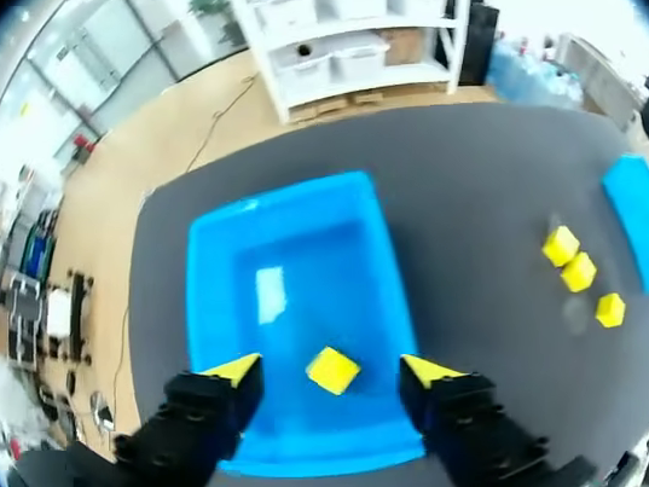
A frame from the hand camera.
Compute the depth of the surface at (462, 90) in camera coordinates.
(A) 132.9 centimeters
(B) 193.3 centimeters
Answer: (A)
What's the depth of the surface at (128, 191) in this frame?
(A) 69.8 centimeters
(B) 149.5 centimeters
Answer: (B)
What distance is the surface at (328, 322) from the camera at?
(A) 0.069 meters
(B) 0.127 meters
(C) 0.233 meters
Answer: (C)
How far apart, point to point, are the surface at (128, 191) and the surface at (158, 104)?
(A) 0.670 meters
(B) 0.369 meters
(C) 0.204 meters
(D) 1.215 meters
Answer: (D)
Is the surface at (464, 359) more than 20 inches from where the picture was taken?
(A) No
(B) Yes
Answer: (A)
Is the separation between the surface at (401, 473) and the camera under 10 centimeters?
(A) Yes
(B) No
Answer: (B)
